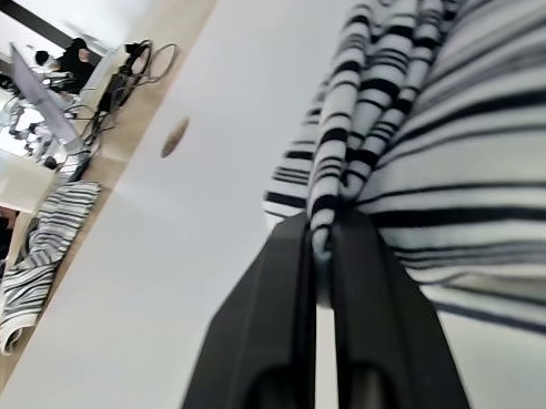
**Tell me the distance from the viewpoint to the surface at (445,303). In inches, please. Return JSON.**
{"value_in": 3.7}

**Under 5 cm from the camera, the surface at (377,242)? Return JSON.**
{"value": false}

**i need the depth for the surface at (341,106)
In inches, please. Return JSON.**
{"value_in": 4.0}

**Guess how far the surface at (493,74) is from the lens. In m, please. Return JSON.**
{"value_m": 0.098}

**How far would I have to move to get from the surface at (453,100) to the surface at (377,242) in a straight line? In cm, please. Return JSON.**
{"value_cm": 6.1}

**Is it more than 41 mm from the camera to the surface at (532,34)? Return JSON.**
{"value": true}

